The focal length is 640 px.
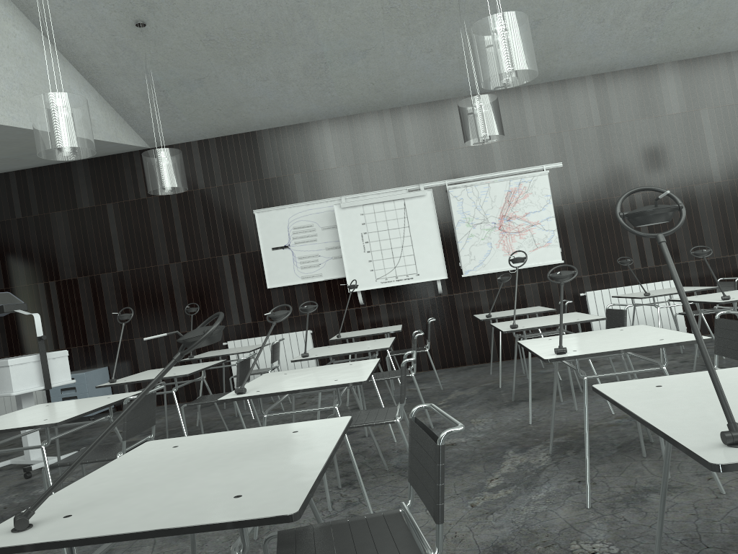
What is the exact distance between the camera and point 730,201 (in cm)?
750

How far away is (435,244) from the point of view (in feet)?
24.8

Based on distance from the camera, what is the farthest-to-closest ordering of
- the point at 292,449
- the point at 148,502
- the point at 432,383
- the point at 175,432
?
the point at 432,383
the point at 175,432
the point at 292,449
the point at 148,502

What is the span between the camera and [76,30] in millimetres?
6085

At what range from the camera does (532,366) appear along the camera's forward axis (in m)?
7.00

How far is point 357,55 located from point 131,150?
10.5 feet

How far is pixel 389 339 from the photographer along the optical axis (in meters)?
5.10

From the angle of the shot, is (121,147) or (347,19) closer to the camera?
(347,19)

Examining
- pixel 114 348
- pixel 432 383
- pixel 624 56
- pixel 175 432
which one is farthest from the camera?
pixel 114 348

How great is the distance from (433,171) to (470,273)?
1.32 m

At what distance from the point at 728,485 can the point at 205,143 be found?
6932mm

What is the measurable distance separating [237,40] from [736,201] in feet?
19.4

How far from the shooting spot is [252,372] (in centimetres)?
651

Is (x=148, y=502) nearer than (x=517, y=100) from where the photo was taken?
Yes

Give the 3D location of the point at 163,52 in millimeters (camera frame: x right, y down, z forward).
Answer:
(-2095, -2285, 6506)

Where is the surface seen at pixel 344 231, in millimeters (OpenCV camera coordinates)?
(-298, -548, 7659)

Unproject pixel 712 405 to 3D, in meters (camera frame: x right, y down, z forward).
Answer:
(0.84, 0.31, 1.56)

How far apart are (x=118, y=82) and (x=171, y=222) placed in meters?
1.86

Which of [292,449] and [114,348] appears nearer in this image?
[292,449]

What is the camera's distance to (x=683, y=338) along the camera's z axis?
277cm

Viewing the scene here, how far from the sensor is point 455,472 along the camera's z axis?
352 cm

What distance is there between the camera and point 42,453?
3.06 m

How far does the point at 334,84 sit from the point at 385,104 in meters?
0.78
